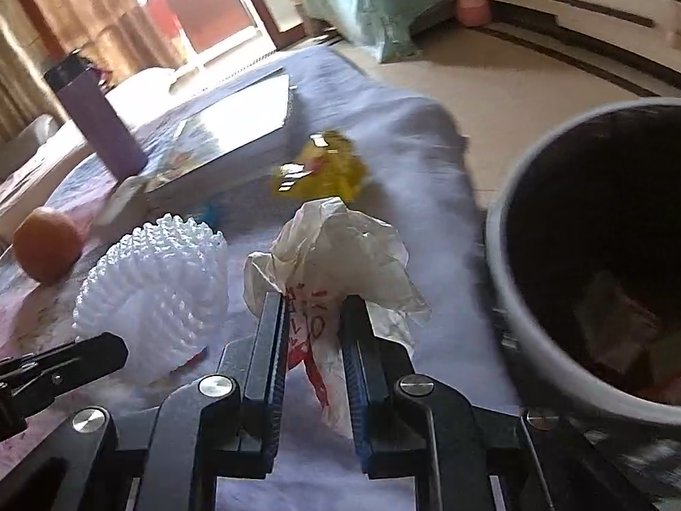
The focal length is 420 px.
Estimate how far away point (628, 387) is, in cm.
18.4
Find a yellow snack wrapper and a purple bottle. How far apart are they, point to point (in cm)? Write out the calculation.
Yellow snack wrapper: at (325, 170), depth ≈ 27.5 cm
Purple bottle: at (75, 81), depth ≈ 48.7 cm
Gap across the image ≈ 35.1 cm
Depth gap = 48.7 − 27.5 = 21.2 cm
Distance = √(gap across the image² + depth gap²) = √(35.1² + 21.2²) = 41.0 cm
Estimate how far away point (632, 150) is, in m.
0.209
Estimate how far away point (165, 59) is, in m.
3.491
